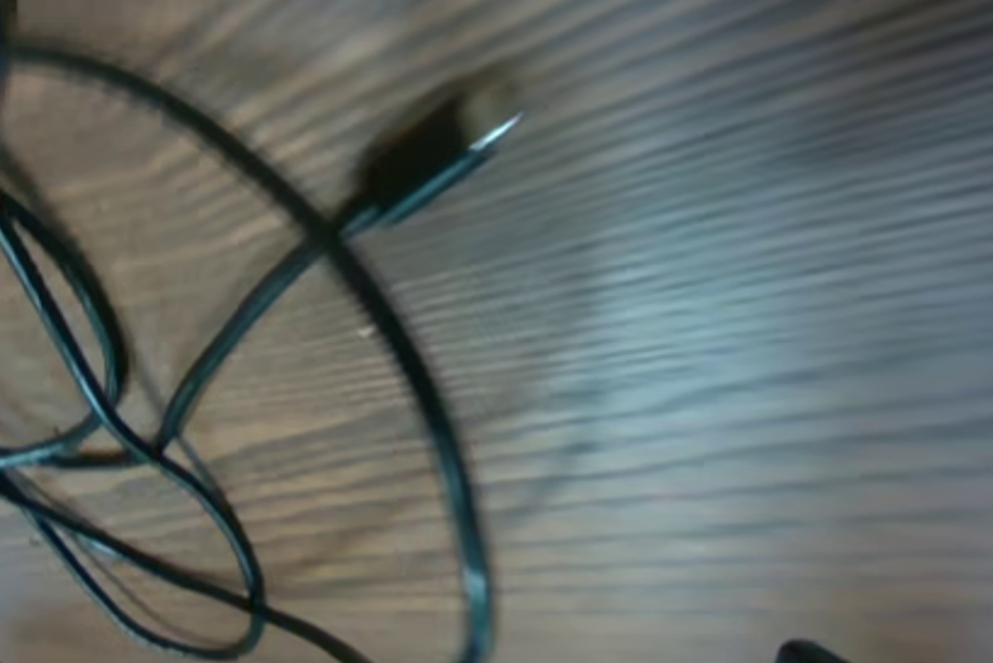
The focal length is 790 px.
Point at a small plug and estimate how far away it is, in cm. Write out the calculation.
Pixel: (433, 149)
Edge pixels: (416, 120), (458, 180)
Size in the image = sqrt((458 - 416)^2 + (180 - 120)^2) = 73 px
True size: about 1.3 cm
Depth = focal length * true size / size in the image = 790 * 1.3 / 73 = 14.1 cm
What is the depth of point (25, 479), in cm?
27.6
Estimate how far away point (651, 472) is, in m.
0.169
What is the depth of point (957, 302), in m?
0.123
